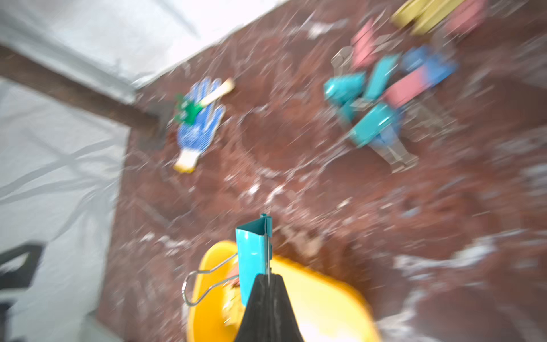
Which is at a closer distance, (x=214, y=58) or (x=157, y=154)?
(x=214, y=58)

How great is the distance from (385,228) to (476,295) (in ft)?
0.30

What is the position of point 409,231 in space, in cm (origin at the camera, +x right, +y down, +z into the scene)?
(16.9, 6.6, 22.8)

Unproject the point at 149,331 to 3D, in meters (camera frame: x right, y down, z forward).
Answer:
(-0.262, 0.333, 0.428)

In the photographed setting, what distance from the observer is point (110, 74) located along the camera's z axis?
67.5cm

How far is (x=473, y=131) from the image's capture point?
215mm

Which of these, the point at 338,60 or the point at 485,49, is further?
the point at 338,60

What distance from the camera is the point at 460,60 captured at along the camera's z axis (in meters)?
0.23

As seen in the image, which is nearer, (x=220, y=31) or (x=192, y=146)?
(x=192, y=146)

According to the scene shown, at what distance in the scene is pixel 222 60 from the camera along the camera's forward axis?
1.553 ft

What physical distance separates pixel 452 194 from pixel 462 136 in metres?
0.06

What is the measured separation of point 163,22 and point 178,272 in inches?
22.76

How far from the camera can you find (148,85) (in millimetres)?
661

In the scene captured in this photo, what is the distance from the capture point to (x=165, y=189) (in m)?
0.50

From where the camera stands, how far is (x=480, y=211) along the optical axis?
201mm

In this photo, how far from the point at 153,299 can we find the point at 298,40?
1.988 feet

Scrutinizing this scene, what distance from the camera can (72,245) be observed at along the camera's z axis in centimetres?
58.3
